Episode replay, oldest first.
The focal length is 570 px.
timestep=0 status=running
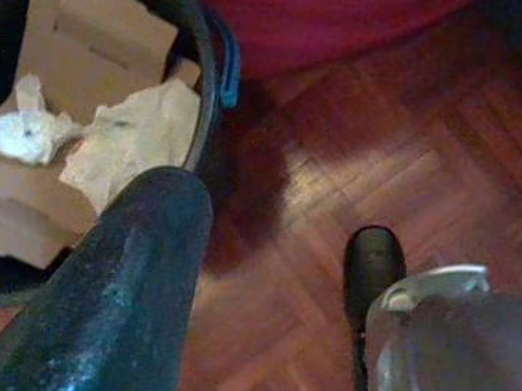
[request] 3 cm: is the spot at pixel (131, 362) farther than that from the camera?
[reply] yes
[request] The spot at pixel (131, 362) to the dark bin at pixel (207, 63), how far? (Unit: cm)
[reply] 37.5
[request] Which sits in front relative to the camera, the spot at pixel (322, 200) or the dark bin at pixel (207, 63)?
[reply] dark bin at pixel (207, 63)
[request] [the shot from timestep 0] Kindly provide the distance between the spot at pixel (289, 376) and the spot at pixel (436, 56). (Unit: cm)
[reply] 40.0
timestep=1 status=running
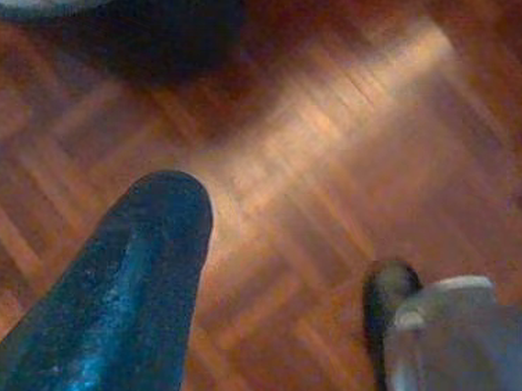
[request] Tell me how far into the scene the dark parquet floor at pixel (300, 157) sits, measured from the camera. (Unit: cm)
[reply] 63.7
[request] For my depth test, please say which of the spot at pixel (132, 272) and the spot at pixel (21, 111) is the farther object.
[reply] spot at pixel (21, 111)
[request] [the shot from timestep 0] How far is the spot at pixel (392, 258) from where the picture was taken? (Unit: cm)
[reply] 60.2
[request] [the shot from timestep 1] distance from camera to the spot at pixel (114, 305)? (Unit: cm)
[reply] 6.4
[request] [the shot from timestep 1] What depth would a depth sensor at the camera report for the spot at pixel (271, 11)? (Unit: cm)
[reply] 65.5
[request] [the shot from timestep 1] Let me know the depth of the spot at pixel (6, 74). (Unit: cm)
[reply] 69.0
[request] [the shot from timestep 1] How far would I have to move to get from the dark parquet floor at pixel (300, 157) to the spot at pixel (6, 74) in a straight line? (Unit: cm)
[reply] 36.2
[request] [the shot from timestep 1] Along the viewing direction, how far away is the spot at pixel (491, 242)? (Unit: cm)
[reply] 59.8
